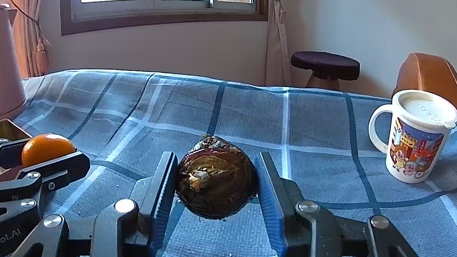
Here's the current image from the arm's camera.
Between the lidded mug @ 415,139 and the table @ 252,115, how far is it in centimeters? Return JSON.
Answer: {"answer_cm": 22.9}
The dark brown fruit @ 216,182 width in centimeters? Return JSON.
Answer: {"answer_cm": 3.7}
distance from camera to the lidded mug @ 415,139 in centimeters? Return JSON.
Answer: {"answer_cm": 20.8}
